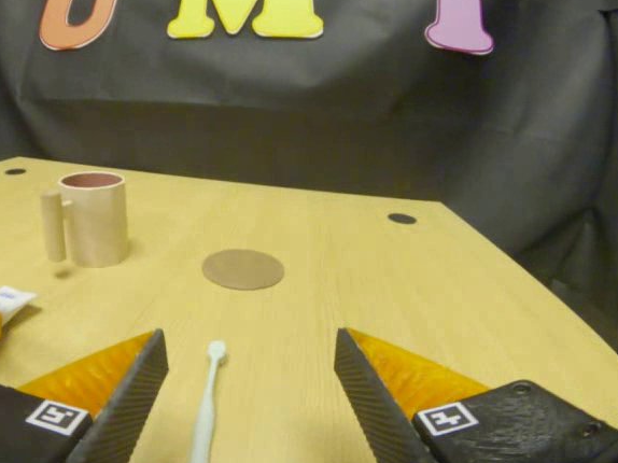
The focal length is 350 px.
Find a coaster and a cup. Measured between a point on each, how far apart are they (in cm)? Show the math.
Coaster: at (242, 269), depth ≈ 36.6 cm
Cup: at (93, 218), depth ≈ 31.3 cm
Difference in the image plane ≈ 16.1 cm
Depth difference = 36.6 - 31.3 = 5.3 cm
Straight-line distance = √(difference in the image plane² + depth difference²) = √(16.1² + 5.3²) = 16.9 cm
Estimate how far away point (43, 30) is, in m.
0.79
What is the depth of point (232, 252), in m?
0.41
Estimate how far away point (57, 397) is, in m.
0.08
